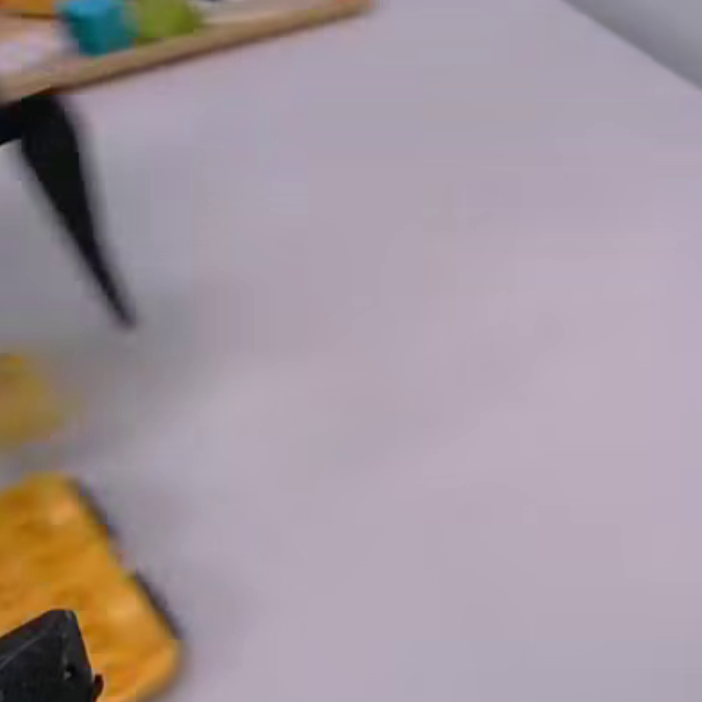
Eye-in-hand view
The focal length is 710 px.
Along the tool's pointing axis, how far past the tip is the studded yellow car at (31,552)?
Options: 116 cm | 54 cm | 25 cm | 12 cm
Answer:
12 cm
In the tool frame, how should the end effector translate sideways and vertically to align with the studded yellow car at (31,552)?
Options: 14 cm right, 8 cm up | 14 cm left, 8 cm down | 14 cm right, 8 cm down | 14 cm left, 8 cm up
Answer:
14 cm left, 8 cm down
